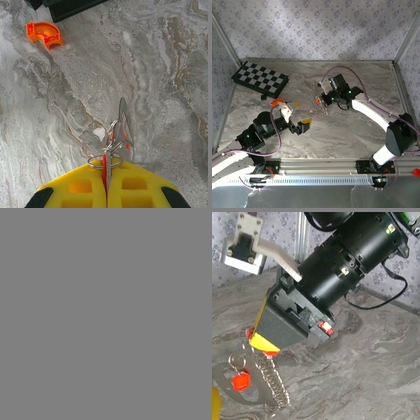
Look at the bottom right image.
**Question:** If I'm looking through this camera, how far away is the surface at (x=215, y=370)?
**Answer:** Approx. 43.1 cm

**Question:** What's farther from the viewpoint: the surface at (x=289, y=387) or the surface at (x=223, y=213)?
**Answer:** The surface at (x=223, y=213)

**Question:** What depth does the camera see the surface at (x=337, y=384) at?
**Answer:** Approx. 42.9 cm

